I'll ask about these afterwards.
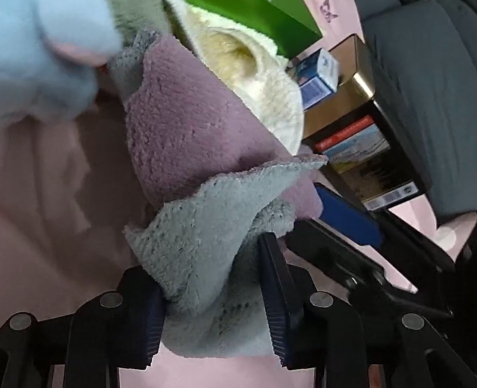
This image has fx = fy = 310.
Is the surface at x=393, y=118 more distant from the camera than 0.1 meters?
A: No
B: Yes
B
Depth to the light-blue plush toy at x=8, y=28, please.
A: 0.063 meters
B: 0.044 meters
A
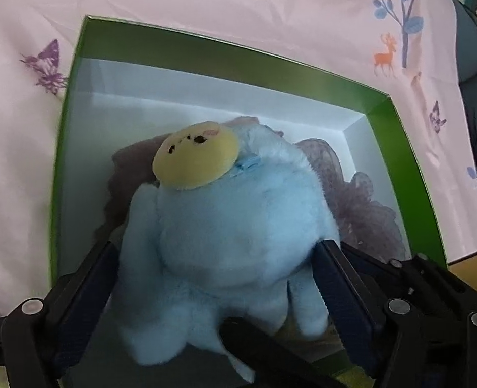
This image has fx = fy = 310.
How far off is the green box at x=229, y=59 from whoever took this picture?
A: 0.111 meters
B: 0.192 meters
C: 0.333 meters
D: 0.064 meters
B
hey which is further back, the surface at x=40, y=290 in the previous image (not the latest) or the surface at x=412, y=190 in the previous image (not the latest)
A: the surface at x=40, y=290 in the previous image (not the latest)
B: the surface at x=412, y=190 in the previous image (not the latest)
B
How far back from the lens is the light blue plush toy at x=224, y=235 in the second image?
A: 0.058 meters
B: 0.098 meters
B
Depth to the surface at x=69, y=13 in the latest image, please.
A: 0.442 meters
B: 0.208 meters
B
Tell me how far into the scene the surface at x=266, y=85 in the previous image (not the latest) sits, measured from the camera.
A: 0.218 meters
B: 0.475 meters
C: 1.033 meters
A
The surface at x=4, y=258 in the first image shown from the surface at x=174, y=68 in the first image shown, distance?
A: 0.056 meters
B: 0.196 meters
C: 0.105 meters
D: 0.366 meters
C
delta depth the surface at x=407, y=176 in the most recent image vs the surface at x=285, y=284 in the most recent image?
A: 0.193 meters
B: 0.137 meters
B
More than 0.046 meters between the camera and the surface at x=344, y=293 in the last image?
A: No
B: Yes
B
